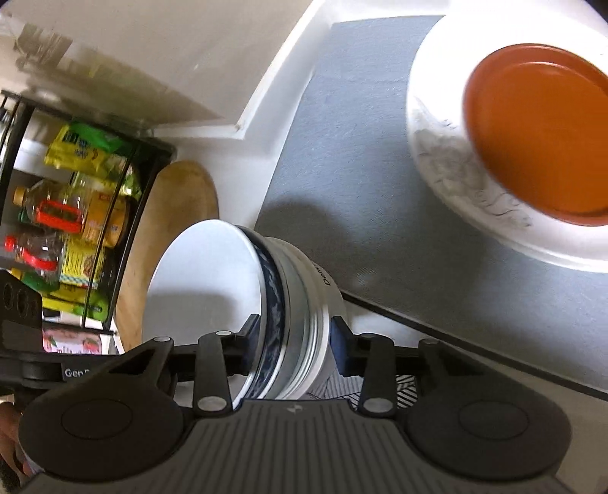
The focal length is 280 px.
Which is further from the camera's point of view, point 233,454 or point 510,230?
point 510,230

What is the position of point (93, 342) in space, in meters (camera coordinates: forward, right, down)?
(0.606, -0.558, 0.232)

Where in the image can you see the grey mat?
(361, 182)

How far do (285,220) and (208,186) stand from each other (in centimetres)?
15.6

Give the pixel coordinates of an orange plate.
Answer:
[540, 141]

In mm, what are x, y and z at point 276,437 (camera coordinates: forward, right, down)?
(48, -4, 35)

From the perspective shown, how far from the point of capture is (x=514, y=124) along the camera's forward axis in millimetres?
136

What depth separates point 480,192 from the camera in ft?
0.481

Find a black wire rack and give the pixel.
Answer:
(20, 133)

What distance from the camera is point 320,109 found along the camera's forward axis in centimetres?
26.0

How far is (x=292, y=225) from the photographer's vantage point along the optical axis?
25.8 cm

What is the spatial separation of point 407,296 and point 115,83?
0.352 metres

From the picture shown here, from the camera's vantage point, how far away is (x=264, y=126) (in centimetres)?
27.2

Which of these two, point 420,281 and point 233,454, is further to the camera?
point 420,281

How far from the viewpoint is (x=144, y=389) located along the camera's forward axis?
5.7 cm

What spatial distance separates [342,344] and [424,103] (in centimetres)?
17.6

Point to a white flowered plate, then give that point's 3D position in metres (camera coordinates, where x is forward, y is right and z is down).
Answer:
(456, 175), at (0.156, 0.102, -0.053)

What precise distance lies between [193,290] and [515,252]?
0.216m

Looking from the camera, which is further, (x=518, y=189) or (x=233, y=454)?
(x=518, y=189)

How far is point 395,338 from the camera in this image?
18.3 cm

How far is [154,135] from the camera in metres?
0.444
